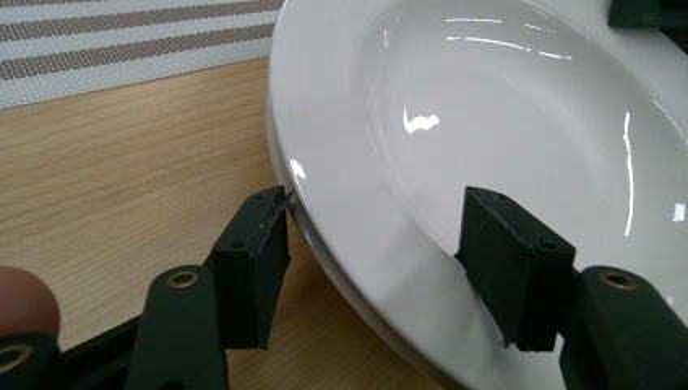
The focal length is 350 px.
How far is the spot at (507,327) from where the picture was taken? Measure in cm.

about 7.3 cm

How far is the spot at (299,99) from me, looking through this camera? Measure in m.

about 0.101 m

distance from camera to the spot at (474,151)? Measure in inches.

about 6.6 in

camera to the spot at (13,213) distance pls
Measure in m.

about 0.113 m

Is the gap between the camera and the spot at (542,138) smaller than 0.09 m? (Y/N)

N

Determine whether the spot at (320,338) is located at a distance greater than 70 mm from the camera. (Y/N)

Y

